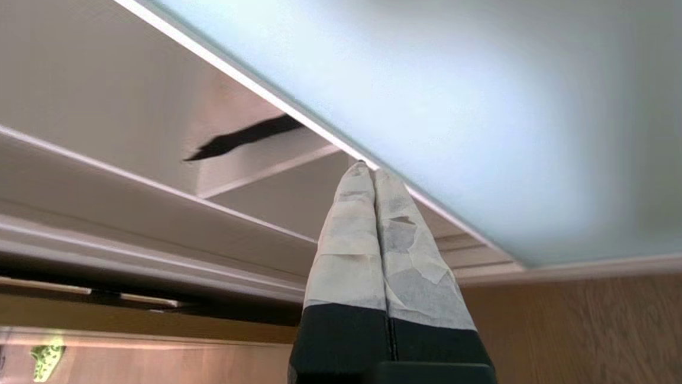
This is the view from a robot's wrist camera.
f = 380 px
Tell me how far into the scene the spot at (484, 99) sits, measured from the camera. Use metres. 0.288 m
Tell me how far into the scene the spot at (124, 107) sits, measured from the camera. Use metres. 0.589 m
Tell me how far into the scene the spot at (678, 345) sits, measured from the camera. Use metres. 0.627 m
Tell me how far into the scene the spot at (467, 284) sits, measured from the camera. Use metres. 0.864 m
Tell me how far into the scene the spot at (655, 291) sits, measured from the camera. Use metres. 0.665 m
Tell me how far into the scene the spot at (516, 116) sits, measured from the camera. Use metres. 0.304 m
